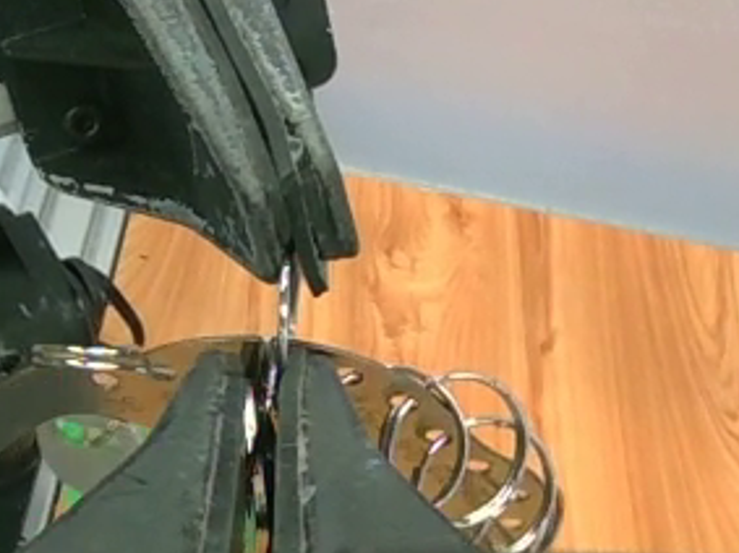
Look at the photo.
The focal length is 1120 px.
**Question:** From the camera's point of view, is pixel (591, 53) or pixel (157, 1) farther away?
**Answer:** Pixel (591, 53), it's more distant.

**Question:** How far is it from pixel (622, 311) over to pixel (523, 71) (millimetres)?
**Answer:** Straight line: 165 mm.

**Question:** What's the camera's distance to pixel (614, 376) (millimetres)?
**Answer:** Estimated at 678 mm.

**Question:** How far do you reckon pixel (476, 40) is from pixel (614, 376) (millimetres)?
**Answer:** Around 226 mm.

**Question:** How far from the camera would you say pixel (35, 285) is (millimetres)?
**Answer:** I'd estimate 438 mm.

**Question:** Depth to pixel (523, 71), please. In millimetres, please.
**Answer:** That's 733 mm.

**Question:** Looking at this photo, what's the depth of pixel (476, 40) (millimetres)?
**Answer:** Somewhere near 717 mm.

